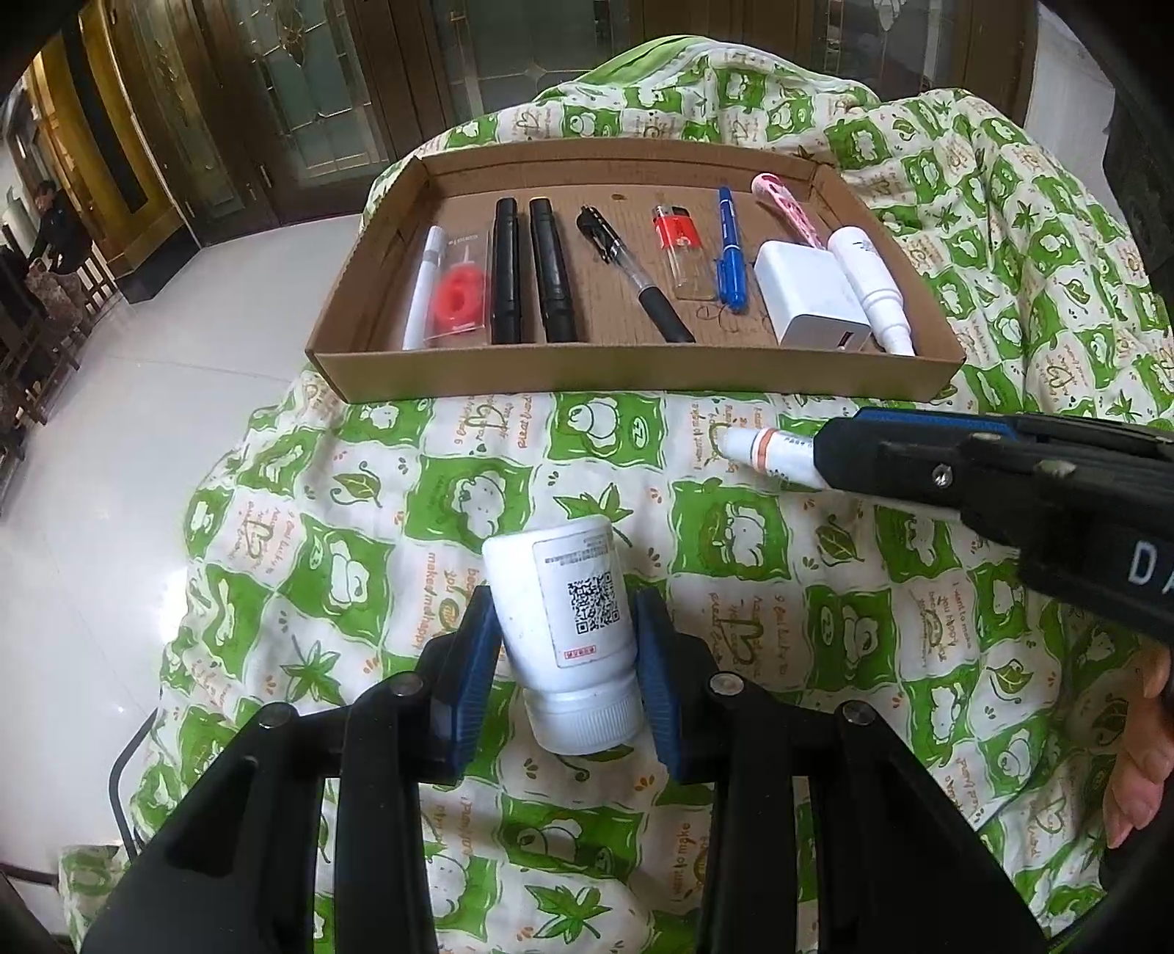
If you set aside whichever of the black pen located at <596, 230> and the white bottle located at <556, 584> is farther from the camera, is the black pen located at <596, 230> what remains?
no
If a second camera were placed far out along the first camera's view direction, facing back at it, which object would it see as more distant, the white bottle located at <556, 584> or the black pen located at <596, 230>?
the white bottle
